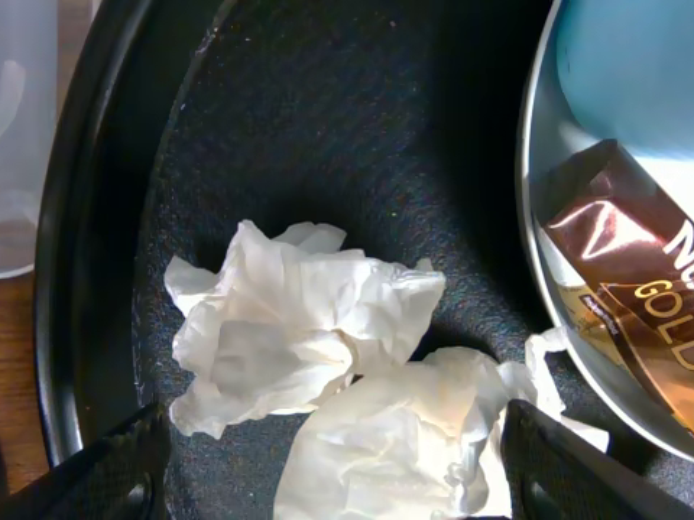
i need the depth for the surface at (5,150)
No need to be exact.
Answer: about 114 mm
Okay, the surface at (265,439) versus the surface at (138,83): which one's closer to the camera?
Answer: the surface at (138,83)
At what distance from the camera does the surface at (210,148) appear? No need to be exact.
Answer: about 123 mm
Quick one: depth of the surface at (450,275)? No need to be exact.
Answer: about 138 mm
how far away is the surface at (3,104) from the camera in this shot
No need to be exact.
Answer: about 113 mm
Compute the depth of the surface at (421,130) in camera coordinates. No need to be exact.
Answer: about 130 mm
